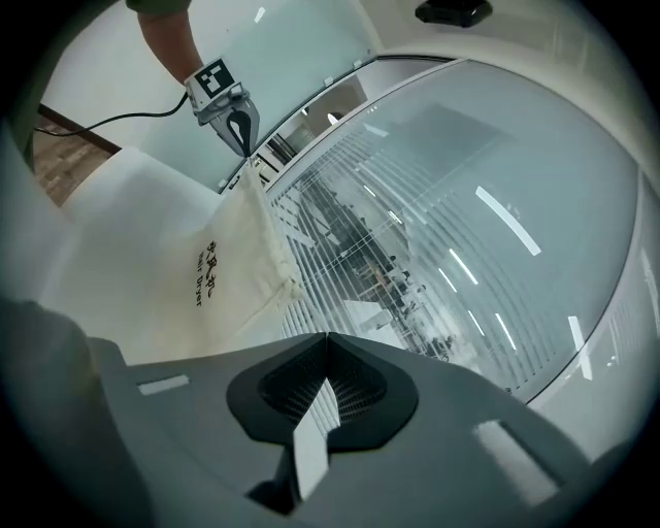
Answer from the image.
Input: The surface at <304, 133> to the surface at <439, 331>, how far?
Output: The vector from the surface at <304, 133> to the surface at <439, 331> has a length of 2200 millimetres.
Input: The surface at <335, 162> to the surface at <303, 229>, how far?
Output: The vector from the surface at <335, 162> to the surface at <303, 229> has a length of 303 millimetres.
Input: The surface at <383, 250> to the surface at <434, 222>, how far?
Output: The vector from the surface at <383, 250> to the surface at <434, 222> has a length of 146 millimetres.
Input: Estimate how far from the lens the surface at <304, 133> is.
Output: The photo places the surface at <304, 133> at a depth of 1572 millimetres.
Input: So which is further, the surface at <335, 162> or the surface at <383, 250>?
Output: Of the surface at <335, 162> and the surface at <383, 250>, the more distant from the viewpoint is the surface at <335, 162>.
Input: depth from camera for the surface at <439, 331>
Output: The range from the camera to the surface at <439, 331> is 266 millimetres.
